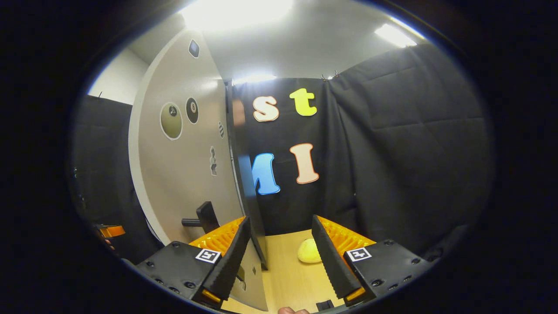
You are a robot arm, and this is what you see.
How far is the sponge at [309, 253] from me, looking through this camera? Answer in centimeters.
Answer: 52.0 cm.
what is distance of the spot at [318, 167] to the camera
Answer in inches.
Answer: 36.4 in.
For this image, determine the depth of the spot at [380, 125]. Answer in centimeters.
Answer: 62.4 cm.
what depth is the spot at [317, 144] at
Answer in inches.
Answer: 36.7 in.
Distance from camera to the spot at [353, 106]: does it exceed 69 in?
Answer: No.
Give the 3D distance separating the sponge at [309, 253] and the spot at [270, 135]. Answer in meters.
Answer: 0.810 m.
